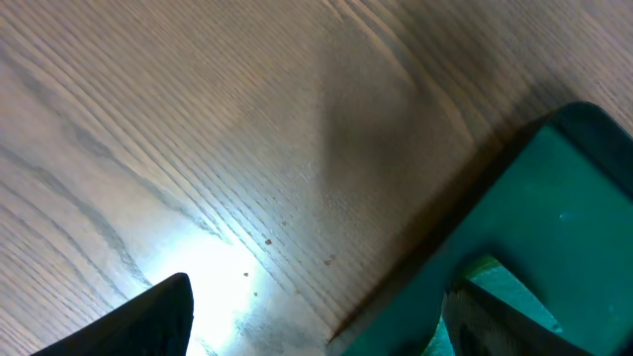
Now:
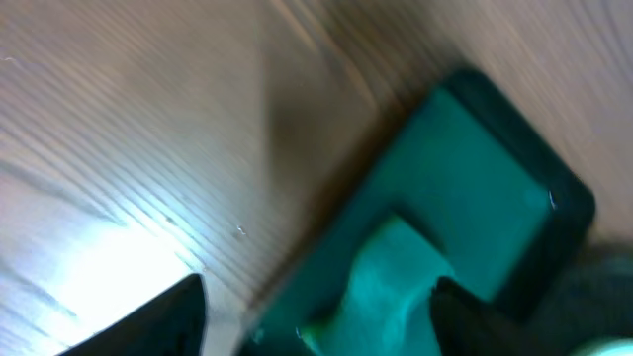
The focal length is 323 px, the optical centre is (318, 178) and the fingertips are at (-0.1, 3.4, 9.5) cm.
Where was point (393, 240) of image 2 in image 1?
[489, 283]
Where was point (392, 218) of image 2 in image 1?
[487, 259]
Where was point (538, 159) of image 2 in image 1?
out of view
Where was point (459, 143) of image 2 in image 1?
[565, 185]
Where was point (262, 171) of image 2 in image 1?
[357, 203]
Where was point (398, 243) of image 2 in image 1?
[494, 287]
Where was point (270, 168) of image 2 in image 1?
[365, 200]
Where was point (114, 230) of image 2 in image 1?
[220, 247]
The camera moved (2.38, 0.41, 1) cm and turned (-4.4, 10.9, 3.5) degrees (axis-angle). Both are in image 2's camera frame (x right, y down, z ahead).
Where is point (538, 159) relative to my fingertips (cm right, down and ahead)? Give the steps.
Match in image 1: out of view, so can't triangulate
Depth ≈ 27.5 cm
Right of the camera ≈ 19.0 cm
Down from the camera ≈ -1.6 cm
From the fingertips = (right, down, depth) - fingertips = (19.0, -1.6, 27.5) - (-0.1, 3.4, 9.5) = (19.1, -5.0, 18.0) cm
Between the fingers? no
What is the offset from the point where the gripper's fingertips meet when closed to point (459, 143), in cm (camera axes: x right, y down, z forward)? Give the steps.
Match in image 1: (565, 185)
Lens distortion: small, but the parallax is too slight for a reliable depth
Depth ≈ 27.1 cm
Right of the camera = (x - centre x) · depth / focal length = (459 - 318) · 27.1 / 323 = 11.8 cm
Down from the camera = (y - centre y) · depth / focal length = (143 - 178) · 27.1 / 323 = -2.9 cm
From the fingertips = (right, down, depth) - fingertips = (11.8, -2.9, 27.1) - (-0.1, 3.4, 9.5) = (11.9, -6.3, 17.6) cm
Between the fingers? no
